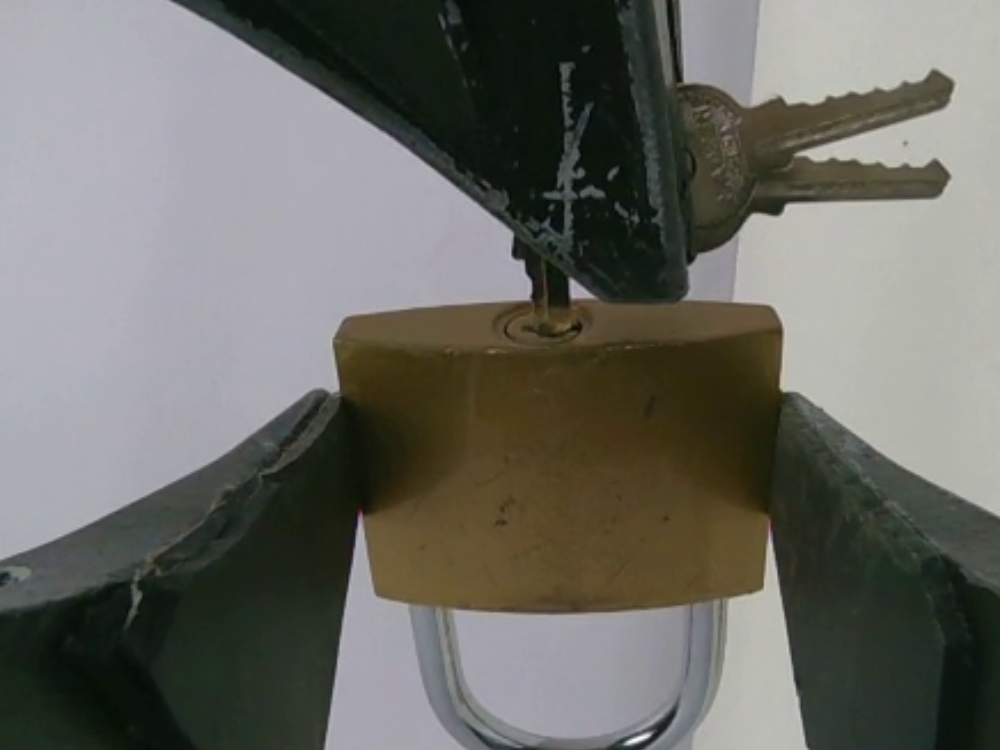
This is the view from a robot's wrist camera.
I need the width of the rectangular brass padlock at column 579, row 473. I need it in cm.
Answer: It measures about 6.2 cm.
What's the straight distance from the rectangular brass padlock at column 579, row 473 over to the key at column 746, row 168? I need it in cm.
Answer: Best guess: 5.1 cm.
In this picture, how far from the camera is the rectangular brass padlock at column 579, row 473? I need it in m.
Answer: The camera is 0.136 m from the rectangular brass padlock at column 579, row 473.
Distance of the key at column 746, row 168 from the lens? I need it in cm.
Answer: About 12.1 cm.
